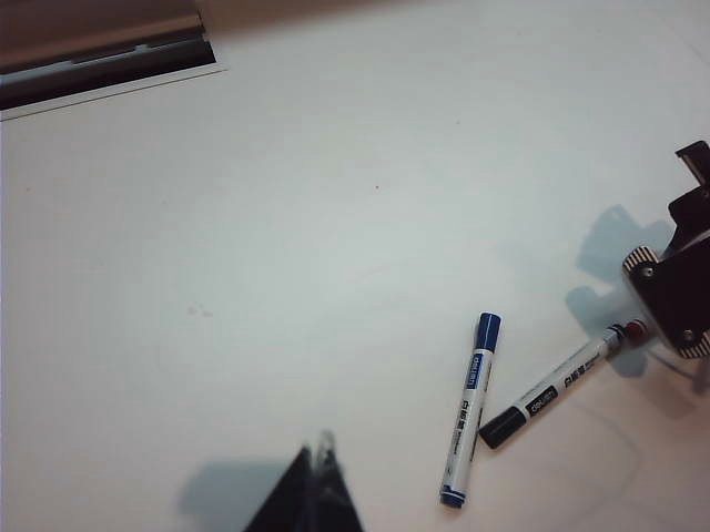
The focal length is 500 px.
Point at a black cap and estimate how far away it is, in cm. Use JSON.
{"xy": [499, 429], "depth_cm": 35.9}
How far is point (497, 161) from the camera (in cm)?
49.3
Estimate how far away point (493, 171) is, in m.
0.488
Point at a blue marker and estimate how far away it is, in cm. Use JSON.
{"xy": [455, 484], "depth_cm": 33.9}
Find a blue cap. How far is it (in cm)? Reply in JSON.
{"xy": [489, 324], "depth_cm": 39.6}
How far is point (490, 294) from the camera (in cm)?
42.3
